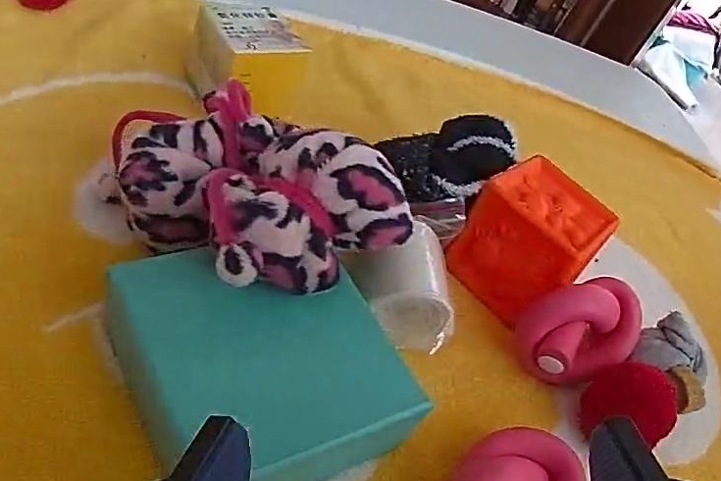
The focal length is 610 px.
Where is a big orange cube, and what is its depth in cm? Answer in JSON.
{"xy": [538, 228], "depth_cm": 24.9}
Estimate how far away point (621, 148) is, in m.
0.456
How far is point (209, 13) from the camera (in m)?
0.273
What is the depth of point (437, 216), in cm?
25.0
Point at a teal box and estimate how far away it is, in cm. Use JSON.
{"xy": [320, 392], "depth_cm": 17.6}
